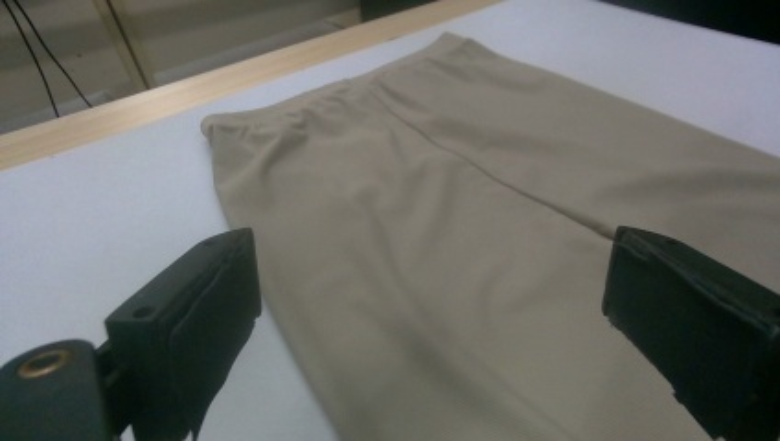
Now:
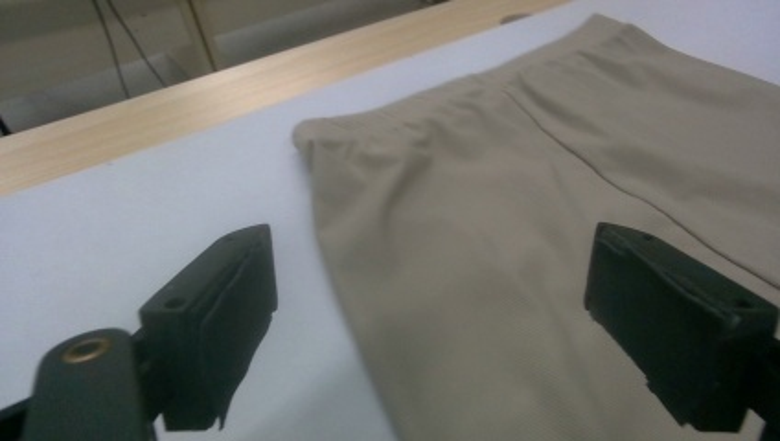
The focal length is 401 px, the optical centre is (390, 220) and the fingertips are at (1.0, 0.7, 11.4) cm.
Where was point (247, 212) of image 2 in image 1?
[164, 185]
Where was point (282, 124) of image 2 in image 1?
[195, 121]
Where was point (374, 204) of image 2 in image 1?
[258, 166]
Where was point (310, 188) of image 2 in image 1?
[212, 161]
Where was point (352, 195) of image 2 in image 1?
[243, 162]
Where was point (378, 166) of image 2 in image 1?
[263, 141]
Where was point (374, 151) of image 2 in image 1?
[261, 131]
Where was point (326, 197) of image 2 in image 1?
[222, 164]
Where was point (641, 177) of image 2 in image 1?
[459, 139]
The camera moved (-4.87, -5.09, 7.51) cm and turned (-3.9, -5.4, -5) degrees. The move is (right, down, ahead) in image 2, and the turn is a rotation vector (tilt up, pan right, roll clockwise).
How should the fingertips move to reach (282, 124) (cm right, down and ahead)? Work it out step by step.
Same point in image 1: (195, 121)
Lens distortion: small
Without the rotation = (195, 121) rotated by (3.9, 5.4, 5) degrees = (247, 81)
Shift in y = 81 - 124 = -43 px
Pixels from centre = 81 - 220 = -139 px
Depth = (focal length * move down - pixels from centre * move ahead) / shift = (401 * (-5.09) - (-139) * 7.51) / (-43) = (-2041.09 - (-1043.89)) / (-43) = -997.2 / (-43) = 23.2 cm
Right of the camera = (x - centre x) * depth / focal length = (282 - 390) * 23.2 / 401 = -6.2 cm
Down from the camera = (y - centre y) * depth / focal length = (124 - 220) * 23.2 / 401 = -5.6 cm
Offset = (right, down, depth) - fingertips = (-6.2, -5.6, 23.2) - (1.0, 0.7, 11.4) = (-7.2, -6.3, 11.8) cm
Is that point where the fingertips would close? no
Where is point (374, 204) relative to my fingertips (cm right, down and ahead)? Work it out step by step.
Same point in image 1: (258, 166)
Lens distortion: small
Without the rotation = (258, 166) rotated by (3.9, 5.4, 5) degrees = (304, 130)
Shift in y = 130 - 204 = -74 px
Pixels from centre = 130 - 220 = -90 px
Depth = (focal length * move down - pixels from centre * move ahead) / shift = (401 * (-5.09) - (-90) * 7.51) / (-74) = (-2041.09 - (-675.9)) / (-74) = -1365.19 / (-74) = 18.4 cm
Right of the camera = (x - centre x) * depth / focal length = (374 - 390) * 18.4 / 401 = -0.7 cm
Down from the camera = (y - centre y) * depth / focal length = (204 - 220) * 18.4 / 401 = -0.7 cm
Offset = (right, down, depth) - fingertips = (-0.7, -0.7, 18.4) - (1.0, 0.7, 11.4) = (-1.7, -1.4, 7.0) cm
Is that point where the fingertips would close? no
